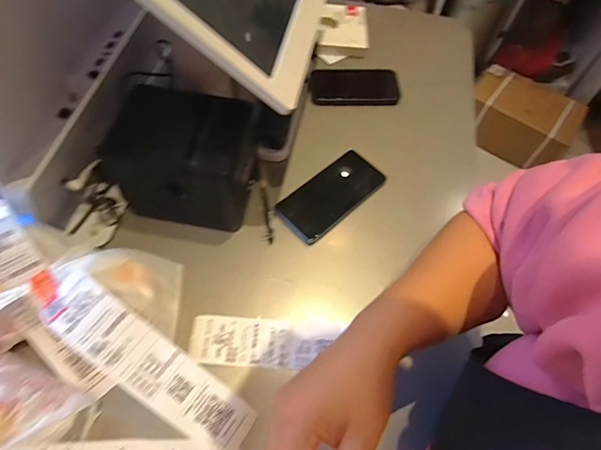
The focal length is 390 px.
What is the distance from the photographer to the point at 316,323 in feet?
1.534

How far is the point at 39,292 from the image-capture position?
392 mm

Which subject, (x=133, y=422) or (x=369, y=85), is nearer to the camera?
(x=133, y=422)

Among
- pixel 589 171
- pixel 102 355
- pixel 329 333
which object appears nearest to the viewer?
pixel 589 171

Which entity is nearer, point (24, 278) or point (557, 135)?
point (24, 278)

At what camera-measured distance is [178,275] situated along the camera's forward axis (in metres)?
0.482

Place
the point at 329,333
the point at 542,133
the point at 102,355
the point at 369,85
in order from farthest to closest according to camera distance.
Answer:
the point at 542,133 → the point at 369,85 → the point at 329,333 → the point at 102,355

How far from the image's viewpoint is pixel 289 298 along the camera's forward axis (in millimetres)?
487

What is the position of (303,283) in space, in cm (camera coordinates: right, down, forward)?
(0.4, 7.4, 49.8)

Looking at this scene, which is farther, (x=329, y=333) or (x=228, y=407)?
(x=329, y=333)

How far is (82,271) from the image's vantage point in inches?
15.22

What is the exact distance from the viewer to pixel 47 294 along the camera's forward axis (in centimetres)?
39.4

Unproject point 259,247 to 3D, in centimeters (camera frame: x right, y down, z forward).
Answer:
(-5.4, 3.0, 51.7)

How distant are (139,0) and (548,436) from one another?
0.404m

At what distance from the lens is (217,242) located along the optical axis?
0.524 meters

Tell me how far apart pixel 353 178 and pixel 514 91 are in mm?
1393

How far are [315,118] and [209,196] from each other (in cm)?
25.5

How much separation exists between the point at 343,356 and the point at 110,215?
0.390m

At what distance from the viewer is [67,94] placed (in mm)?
441

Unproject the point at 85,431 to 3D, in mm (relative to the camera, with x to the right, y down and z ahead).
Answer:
(-221, 212, 402)

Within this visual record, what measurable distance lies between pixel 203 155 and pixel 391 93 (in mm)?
374

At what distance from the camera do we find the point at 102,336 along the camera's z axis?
1.204ft

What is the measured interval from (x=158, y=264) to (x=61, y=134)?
17.5 cm
